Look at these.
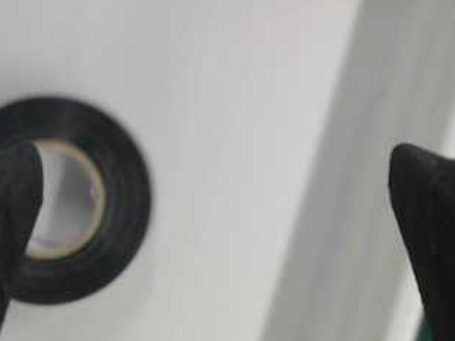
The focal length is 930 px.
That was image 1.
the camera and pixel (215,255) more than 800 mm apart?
no
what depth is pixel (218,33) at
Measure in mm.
321 mm
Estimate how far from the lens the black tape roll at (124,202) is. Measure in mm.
299 mm
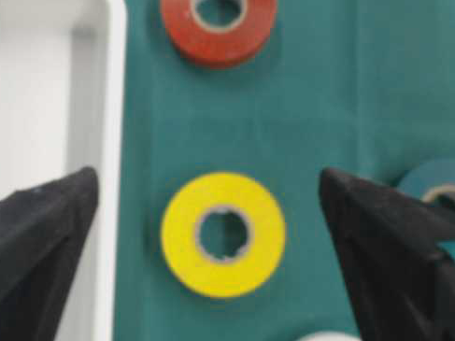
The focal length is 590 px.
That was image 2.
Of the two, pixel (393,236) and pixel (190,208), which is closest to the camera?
pixel (393,236)
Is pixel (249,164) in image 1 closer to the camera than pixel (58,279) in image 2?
no
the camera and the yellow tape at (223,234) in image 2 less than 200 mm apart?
no
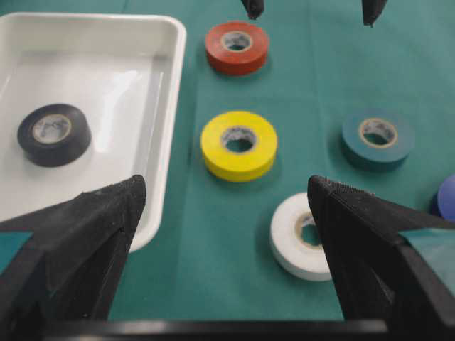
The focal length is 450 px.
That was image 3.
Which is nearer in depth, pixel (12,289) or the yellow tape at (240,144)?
pixel (12,289)
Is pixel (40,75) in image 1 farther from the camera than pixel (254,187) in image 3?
no
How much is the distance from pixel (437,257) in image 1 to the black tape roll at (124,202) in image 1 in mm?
168 mm
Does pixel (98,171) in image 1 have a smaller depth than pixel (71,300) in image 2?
yes
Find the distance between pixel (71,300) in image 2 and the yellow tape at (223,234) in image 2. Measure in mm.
105 mm
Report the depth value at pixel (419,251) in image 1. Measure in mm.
150 mm
